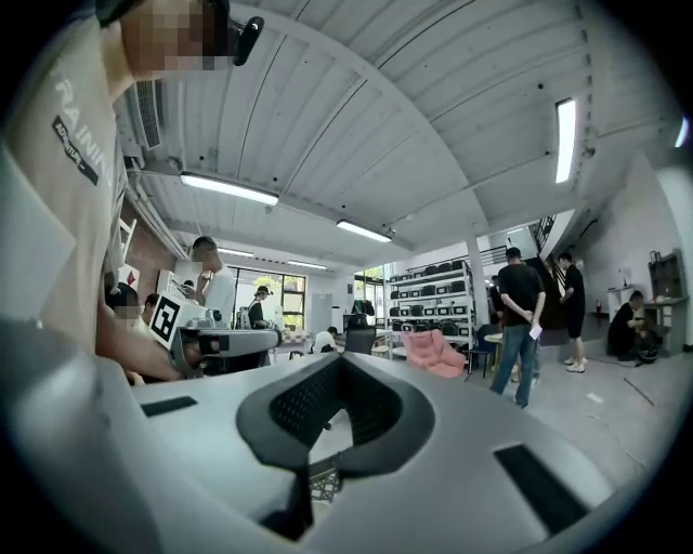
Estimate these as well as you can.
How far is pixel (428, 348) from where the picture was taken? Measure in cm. 203.4 cm
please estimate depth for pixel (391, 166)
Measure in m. 1.795 m
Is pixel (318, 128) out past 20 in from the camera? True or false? True
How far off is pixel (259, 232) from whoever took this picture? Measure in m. 3.382 m
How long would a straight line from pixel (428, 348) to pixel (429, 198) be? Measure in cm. 230.3 cm
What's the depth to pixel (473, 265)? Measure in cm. 290.1 cm
